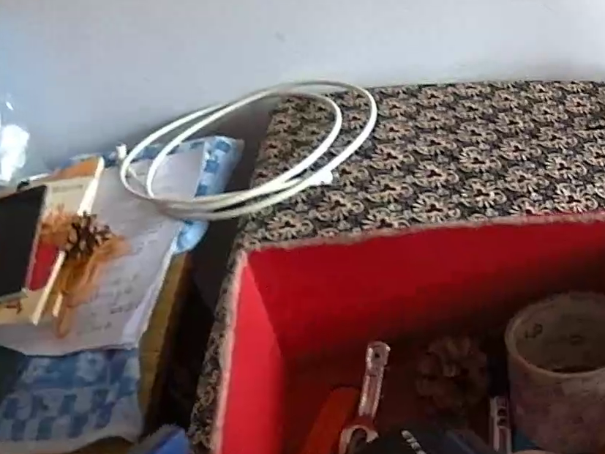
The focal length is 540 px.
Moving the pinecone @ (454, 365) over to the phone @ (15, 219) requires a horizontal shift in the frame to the left.
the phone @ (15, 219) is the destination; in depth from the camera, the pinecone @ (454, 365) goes farther
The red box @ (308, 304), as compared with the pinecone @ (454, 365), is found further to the left in the image.
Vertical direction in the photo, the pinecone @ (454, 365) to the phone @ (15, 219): up.
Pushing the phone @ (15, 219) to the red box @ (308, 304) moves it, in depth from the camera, closer
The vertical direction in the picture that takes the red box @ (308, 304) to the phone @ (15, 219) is up.
